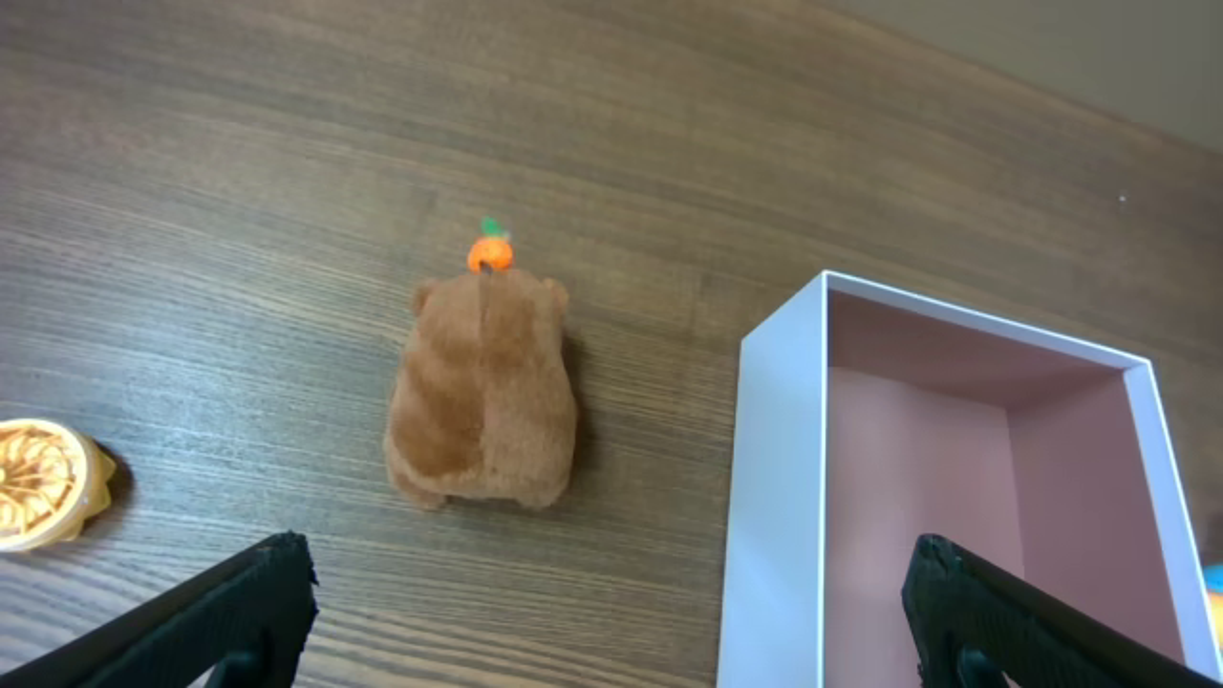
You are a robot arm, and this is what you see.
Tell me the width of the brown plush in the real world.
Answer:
~6.9cm
